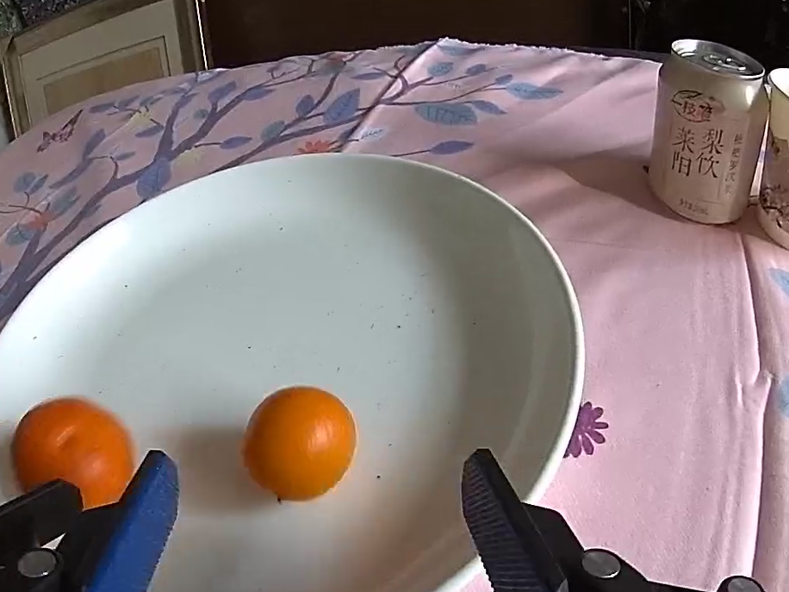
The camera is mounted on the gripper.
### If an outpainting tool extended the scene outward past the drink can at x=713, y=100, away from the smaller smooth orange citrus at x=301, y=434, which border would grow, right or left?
right

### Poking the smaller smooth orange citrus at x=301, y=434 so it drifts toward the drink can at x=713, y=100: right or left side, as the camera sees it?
left

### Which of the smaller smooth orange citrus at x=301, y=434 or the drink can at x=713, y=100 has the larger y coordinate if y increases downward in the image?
the smaller smooth orange citrus

